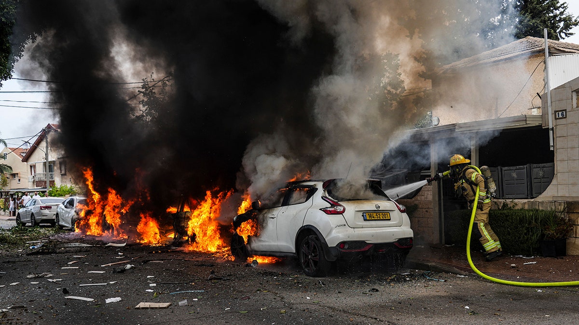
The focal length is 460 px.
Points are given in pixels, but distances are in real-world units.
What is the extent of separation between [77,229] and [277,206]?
12.6 metres

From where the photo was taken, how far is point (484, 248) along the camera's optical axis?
8594 mm

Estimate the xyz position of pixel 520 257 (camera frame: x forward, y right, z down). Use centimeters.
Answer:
(871, 435, 180)

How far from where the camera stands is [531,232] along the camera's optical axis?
8742 millimetres

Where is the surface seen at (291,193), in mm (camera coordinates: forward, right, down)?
(8250, 39, 550)

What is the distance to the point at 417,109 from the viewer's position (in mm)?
9547

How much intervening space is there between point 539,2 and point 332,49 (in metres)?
22.4

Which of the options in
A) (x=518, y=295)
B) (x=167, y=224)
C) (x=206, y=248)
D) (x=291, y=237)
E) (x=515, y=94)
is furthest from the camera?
(x=515, y=94)

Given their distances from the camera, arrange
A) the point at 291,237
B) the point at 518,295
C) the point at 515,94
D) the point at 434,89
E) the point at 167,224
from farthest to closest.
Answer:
1. the point at 515,94
2. the point at 167,224
3. the point at 434,89
4. the point at 291,237
5. the point at 518,295

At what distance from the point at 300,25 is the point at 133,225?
8.45 metres

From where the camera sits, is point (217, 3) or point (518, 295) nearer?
point (518, 295)

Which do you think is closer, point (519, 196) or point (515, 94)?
point (519, 196)

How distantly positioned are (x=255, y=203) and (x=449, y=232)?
490cm

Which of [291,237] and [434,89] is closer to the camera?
[291,237]

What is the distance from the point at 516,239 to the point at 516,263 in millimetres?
824

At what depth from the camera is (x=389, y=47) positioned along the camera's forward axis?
9281 mm

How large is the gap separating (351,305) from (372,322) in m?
0.75

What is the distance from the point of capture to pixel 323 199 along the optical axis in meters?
7.44

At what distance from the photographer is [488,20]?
917cm

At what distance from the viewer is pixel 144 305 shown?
220 inches

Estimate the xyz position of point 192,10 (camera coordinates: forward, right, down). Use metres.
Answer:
(12.09, -2.54, -3.98)

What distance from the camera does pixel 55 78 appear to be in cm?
1557

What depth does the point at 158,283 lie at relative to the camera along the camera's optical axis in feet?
23.1
